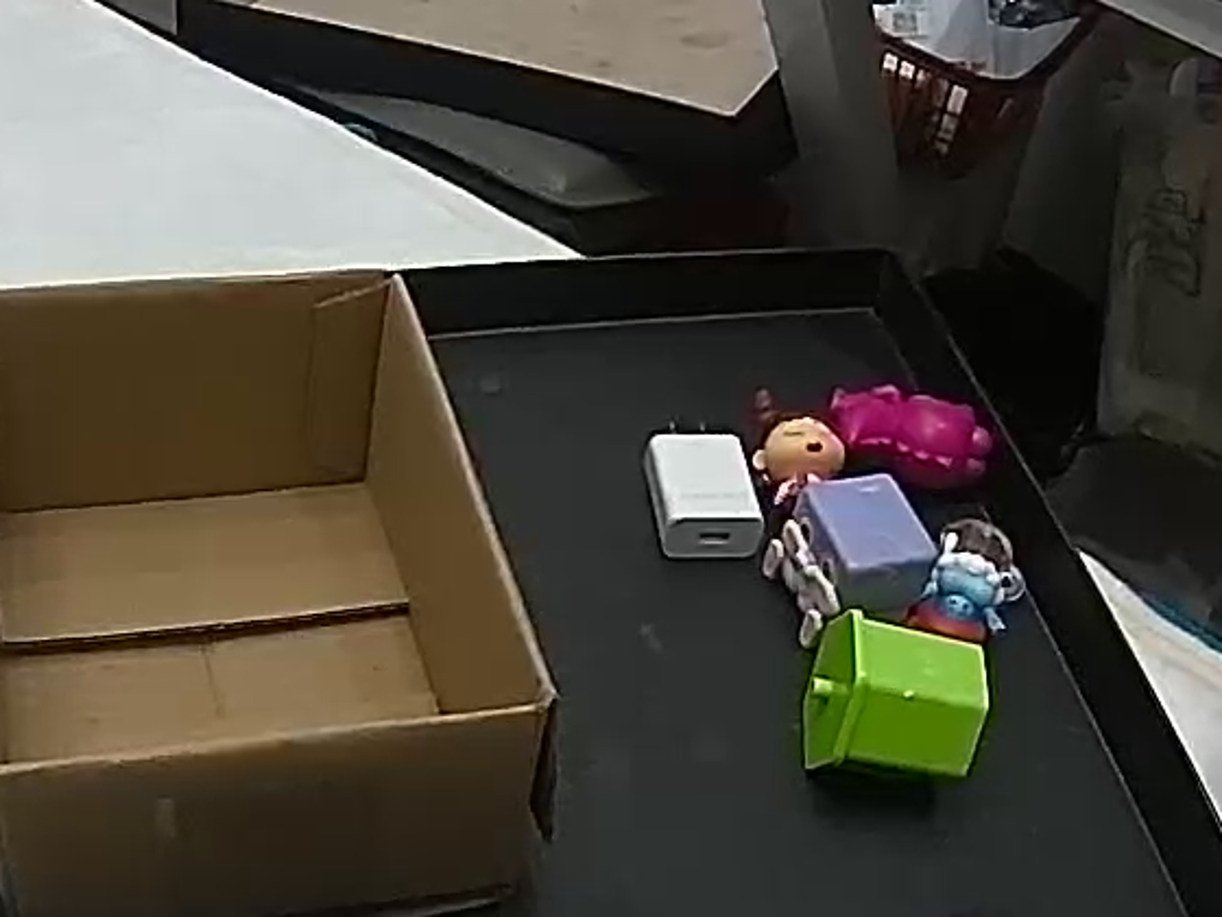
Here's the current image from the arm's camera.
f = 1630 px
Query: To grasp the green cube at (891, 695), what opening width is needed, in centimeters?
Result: About 6.0 cm.
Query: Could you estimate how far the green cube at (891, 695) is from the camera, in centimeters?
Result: About 50.7 cm.
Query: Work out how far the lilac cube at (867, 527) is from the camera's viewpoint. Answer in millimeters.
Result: About 566 mm.
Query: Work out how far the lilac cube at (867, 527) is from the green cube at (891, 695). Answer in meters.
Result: About 0.081 m.
